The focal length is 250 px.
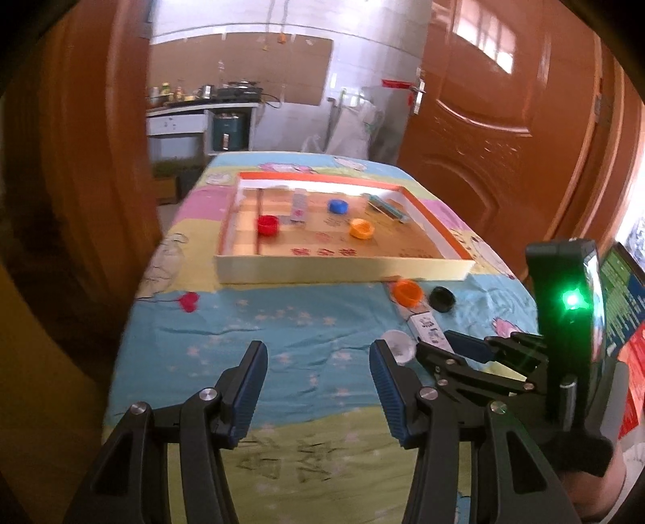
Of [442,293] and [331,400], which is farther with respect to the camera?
[442,293]

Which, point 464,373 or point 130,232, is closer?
point 464,373

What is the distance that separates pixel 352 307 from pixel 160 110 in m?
1.755

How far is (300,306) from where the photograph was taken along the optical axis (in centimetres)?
21.8

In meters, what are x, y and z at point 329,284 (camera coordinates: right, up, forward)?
(0.009, -0.002, 0.245)

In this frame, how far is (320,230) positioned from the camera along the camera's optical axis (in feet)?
1.022

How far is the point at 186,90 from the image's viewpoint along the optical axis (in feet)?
4.372

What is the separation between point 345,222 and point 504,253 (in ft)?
1.866

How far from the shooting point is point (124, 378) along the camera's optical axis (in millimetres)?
131

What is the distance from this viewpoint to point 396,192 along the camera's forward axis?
1.412ft

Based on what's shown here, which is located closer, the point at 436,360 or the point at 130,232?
the point at 436,360

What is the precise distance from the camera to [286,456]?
124 millimetres

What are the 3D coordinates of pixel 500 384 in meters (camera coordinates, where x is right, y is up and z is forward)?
(0.103, -0.059, 0.105)

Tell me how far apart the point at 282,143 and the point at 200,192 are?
1.795 metres

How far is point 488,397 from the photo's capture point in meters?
0.103

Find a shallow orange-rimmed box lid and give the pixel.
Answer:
[343,274]

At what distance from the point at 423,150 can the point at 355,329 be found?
3.269ft

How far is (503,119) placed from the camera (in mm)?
474
